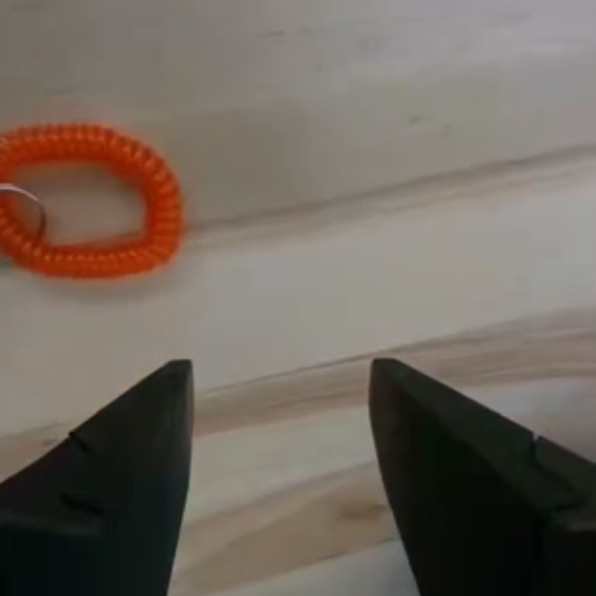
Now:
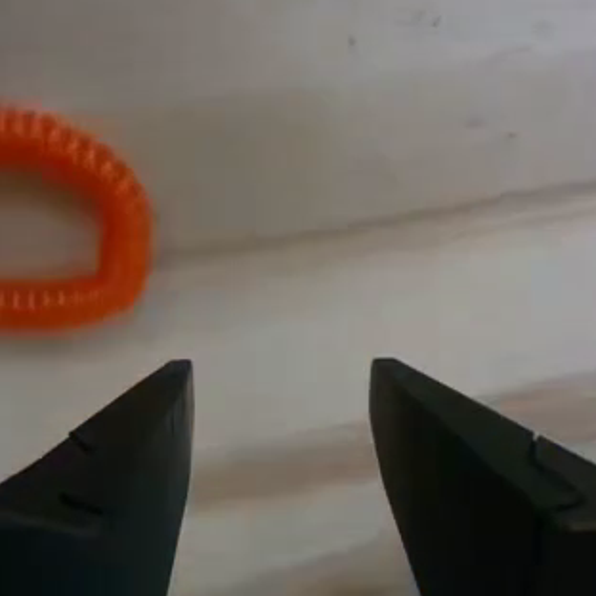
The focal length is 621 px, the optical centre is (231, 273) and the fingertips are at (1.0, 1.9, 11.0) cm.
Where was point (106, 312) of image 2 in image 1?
[153, 265]
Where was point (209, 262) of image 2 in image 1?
[225, 228]
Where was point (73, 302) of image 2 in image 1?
[129, 259]
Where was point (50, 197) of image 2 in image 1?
[112, 185]
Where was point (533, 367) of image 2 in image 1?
[495, 311]
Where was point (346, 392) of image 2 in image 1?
[342, 332]
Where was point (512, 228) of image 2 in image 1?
[461, 198]
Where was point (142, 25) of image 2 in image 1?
[171, 63]
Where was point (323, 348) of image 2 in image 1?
[321, 296]
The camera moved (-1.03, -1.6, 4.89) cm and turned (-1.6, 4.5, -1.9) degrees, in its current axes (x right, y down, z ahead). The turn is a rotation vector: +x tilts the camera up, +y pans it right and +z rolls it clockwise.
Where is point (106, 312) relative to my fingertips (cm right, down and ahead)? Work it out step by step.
Same point in image 1: (153, 265)
Lens distortion: small
Without the rotation = (153, 265) rotated by (1.6, -4.5, 1.9) degrees = (103, 244)
Disparity in y = 244 - 312 = -68 px
Pixels from centre = 244 - 273 = -29 px
Depth = (focal length * move down - pixels from centre * move ahead) / disparity = (621 * (-1.6) - (-29) * 4.89) / (-68) = (-993.6 - (-141.81)) / (-68) = -851.79 / (-68) = 12.5 cm
Right of the camera = (x - centre x) * depth / focal length = (106 - 231) * 12.5 / 621 = -2.5 cm
Down from the camera = (y - centre y) * depth / focal length = (312 - 273) * 12.5 / 621 = 0.8 cm
From the fingertips = (right, down, depth) - fingertips = (-2.5, 0.8, 12.5) - (1.0, 1.9, 11.0) = (-3.5, -1.1, 1.5) cm
Between the fingers? no
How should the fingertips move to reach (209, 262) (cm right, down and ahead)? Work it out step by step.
Same point in image 1: (225, 228)
Lens distortion: small
Without the rotation = (225, 228) rotated by (1.6, -4.5, 1.9) degrees = (178, 209)
Disparity in y = 209 - 262 = -53 px
Pixels from centre = 209 - 273 = -64 px
Depth = (focal length * move down - pixels from centre * move ahead) / disparity = (621 * (-1.6) - (-64) * 4.89) / (-53) = (-993.6 - (-312.96)) / (-53) = -680.64 / (-53) = 12.8 cm
Right of the camera = (x - centre x) * depth / focal length = (209 - 231) * 12.8 / 621 = -0.5 cm
Down from the camera = (y - centre y) * depth / focal length = (262 - 273) * 12.8 / 621 = -0.2 cm
From the fingertips = (right, down, depth) - fingertips = (-0.5, -0.2, 12.8) - (1.0, 1.9, 11.0) = (-1.5, -2.1, 1.8) cm
Between the fingers? no
